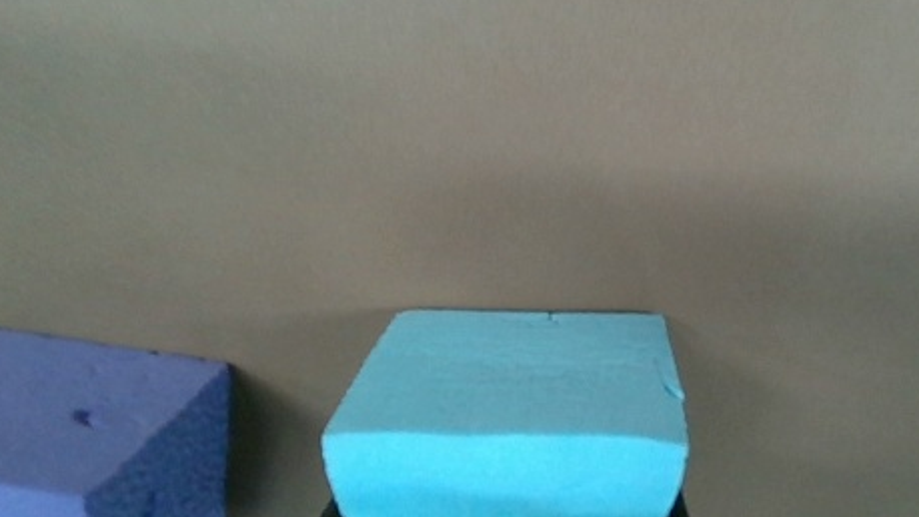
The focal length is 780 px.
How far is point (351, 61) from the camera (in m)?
0.173
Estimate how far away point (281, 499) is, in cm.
19.8
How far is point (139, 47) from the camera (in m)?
0.173
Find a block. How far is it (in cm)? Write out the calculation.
Location: (507, 447)
Edge pixels: (341, 509), (669, 509)
Size in the image = 669 - 341 = 328 px
Actual size ≈ 5.7 cm
Distance from the camera = focal length * actual size / size in the image = 780 * 5.7 / 328 = 13.6 cm
